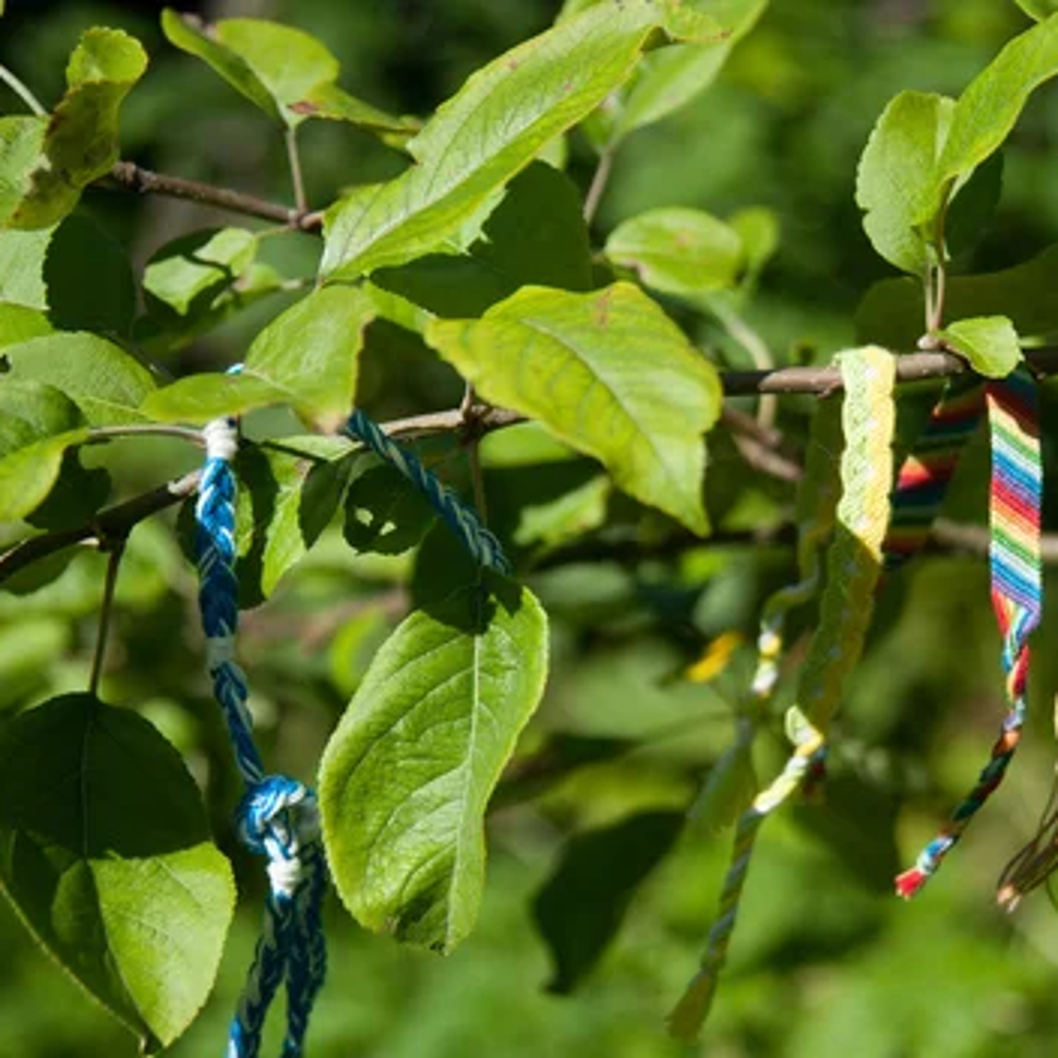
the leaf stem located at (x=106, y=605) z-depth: 498mm
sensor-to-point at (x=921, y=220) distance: 512mm
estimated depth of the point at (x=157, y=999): 476mm
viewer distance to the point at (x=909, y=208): 522mm
